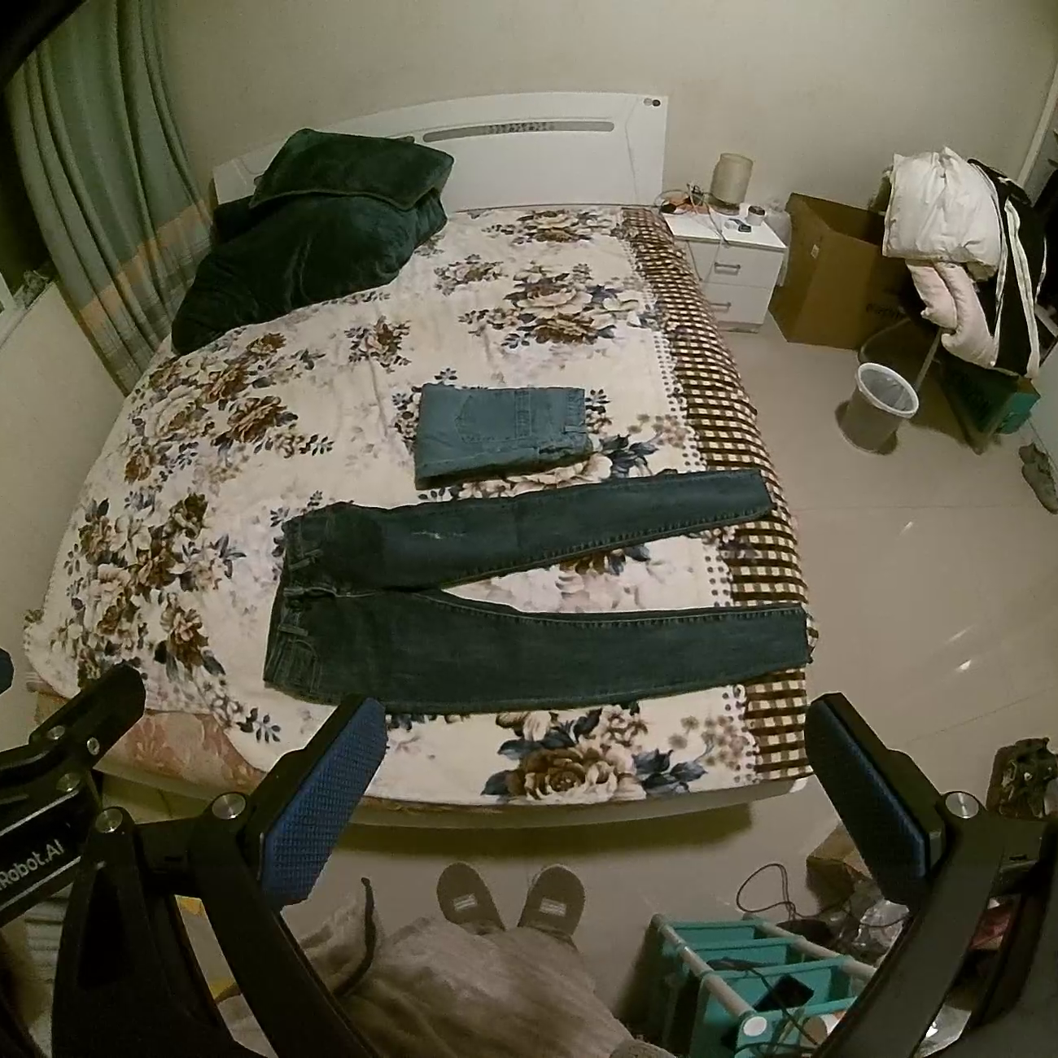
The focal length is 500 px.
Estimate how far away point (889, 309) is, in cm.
165.0
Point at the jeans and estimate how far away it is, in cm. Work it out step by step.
Pixel: (469, 431)
Edge pixels: (416, 432), (587, 432)
Apparent size = 587 − 416 = 171 px
Physical size ≈ 30.9 cm
Depth = focal length × physical size / apparent size = 500 × 30.9 / 171 = 90.4 cm
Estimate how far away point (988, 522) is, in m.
1.494
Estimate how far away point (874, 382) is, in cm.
150.1
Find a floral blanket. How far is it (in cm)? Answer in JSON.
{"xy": [294, 413], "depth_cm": 92.1}
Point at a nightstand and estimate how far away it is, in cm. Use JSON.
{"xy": [736, 269], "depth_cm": 158.8}
